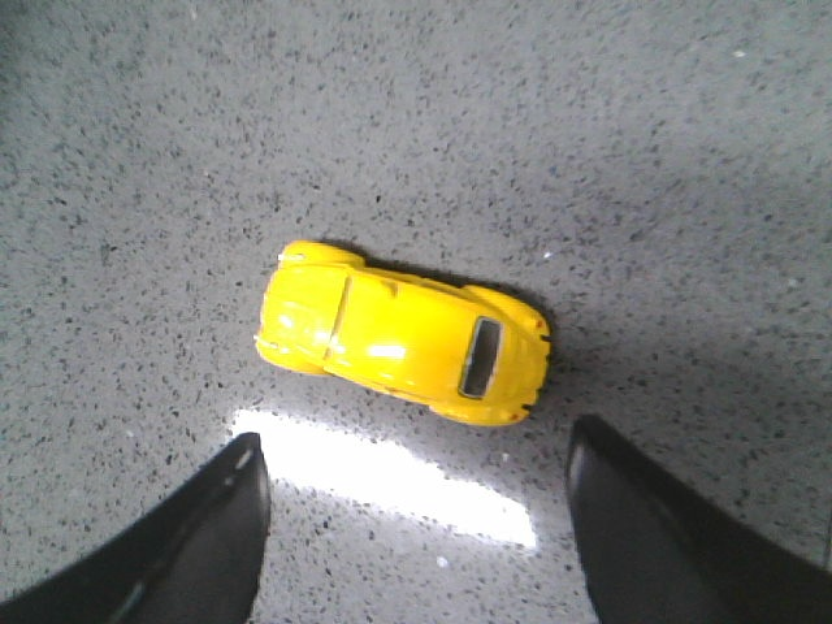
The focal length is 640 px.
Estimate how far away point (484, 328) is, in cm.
20.7
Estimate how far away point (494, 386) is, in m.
0.21
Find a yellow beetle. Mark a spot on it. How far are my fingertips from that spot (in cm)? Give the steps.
Where the fingertips would meet: at (428, 472), depth ≈ 11.7 cm
Yellow beetle: at (460, 351), depth ≈ 20.5 cm
Ahead = object depth − fingertip depth = 20.5 − 11.7 = 8.8 cm
Right of the fingertips ≈ 1.3 cm
Down from the fingertips ≈ -1.4 cm
Distance = √(ahead² + right² + down²) = √(8.8² + 1.3² + (-1.4)²) = 9.0 cm
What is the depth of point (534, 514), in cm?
22.7
